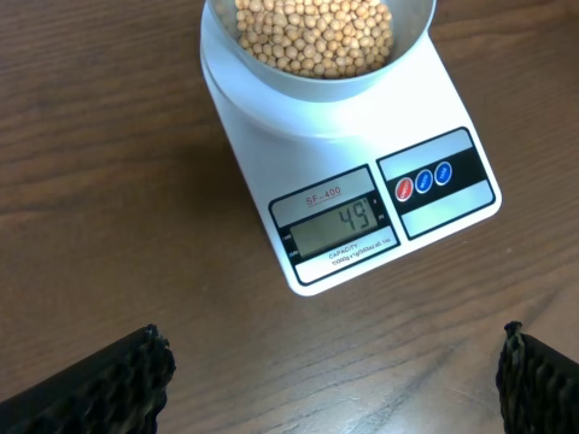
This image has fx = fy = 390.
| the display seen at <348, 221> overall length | 5 centimetres |
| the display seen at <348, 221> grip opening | 2 centimetres |
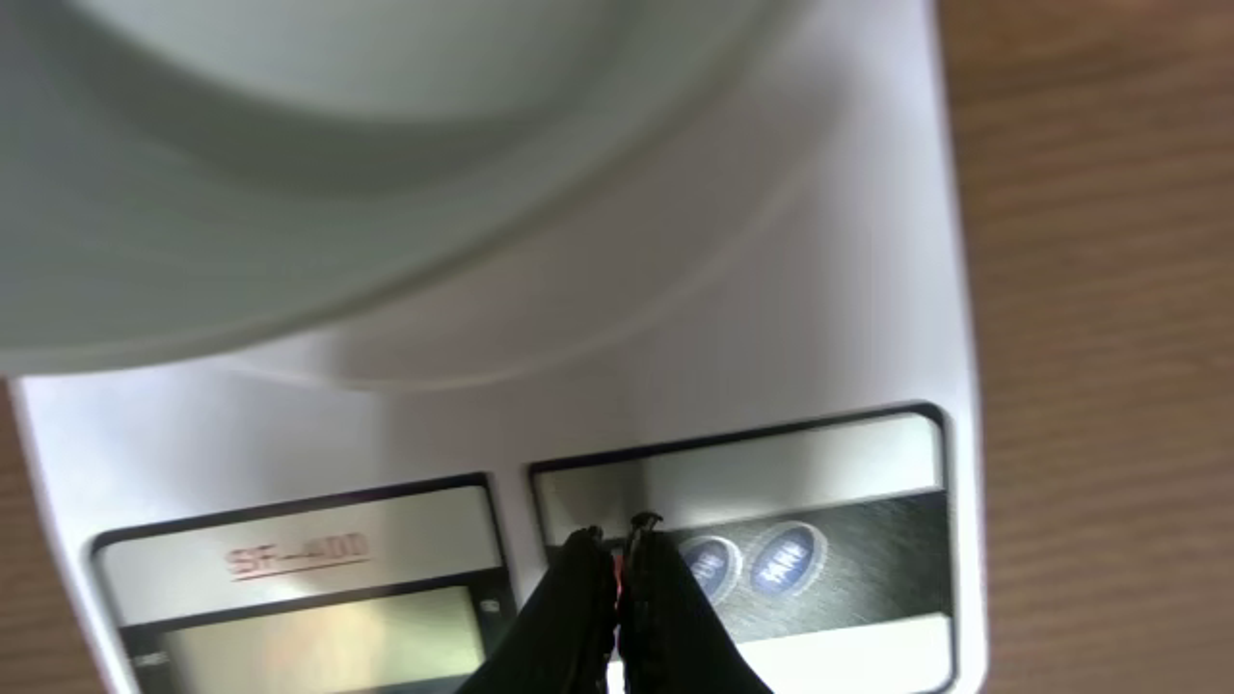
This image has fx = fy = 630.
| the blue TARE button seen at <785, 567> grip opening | 1 centimetre |
